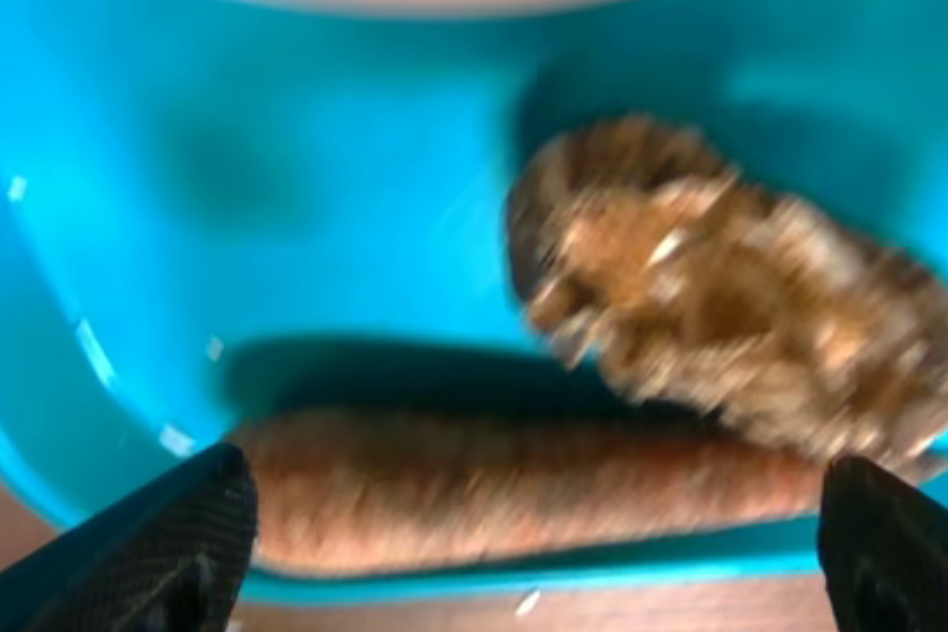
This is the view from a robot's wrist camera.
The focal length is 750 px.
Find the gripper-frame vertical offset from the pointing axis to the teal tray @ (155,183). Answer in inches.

Up 1.0in

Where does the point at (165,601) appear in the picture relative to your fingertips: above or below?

Below

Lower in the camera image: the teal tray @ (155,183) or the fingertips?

The fingertips

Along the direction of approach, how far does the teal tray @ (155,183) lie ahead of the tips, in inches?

1.4in

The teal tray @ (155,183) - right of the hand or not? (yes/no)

No

